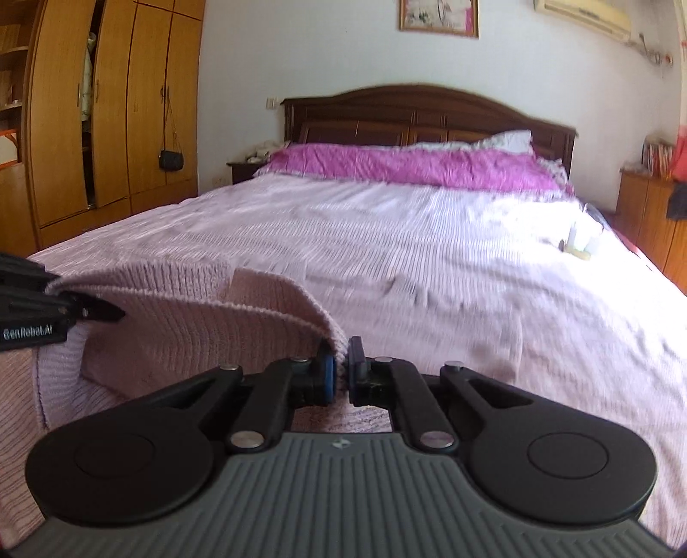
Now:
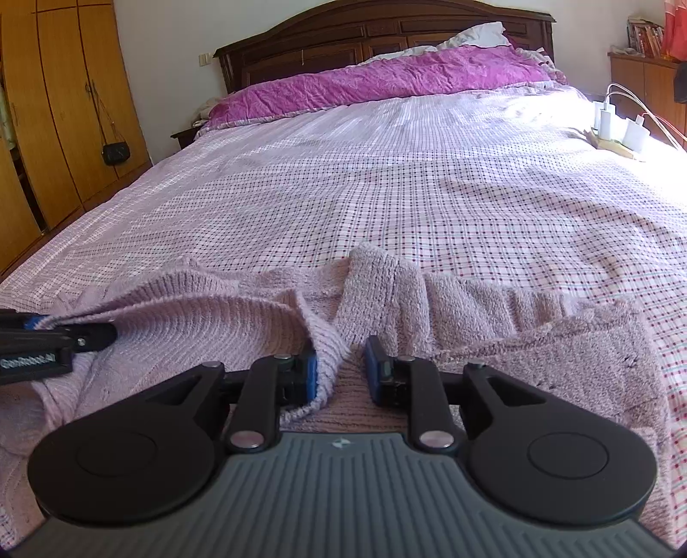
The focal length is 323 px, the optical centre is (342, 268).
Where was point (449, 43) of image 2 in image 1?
[482, 144]
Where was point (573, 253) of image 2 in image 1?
[498, 300]
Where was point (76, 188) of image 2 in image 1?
[129, 178]
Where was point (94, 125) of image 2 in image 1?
[159, 128]
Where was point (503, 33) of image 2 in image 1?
[530, 142]
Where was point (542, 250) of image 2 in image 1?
[483, 293]
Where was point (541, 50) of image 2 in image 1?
[559, 162]
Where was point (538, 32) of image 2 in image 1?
[561, 144]
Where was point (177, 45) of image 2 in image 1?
[251, 82]
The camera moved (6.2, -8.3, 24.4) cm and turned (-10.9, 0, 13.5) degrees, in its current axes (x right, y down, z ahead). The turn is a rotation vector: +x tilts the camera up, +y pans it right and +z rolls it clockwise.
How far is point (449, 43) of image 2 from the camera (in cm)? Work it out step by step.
In image 1: (482, 144)
Lens distortion: too large to triangulate
Estimated depth ≈ 130.1 cm
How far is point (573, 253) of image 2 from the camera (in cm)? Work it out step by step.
In image 1: (498, 300)
Lens distortion: too large to triangulate
Estimated depth ≈ 17.9 cm
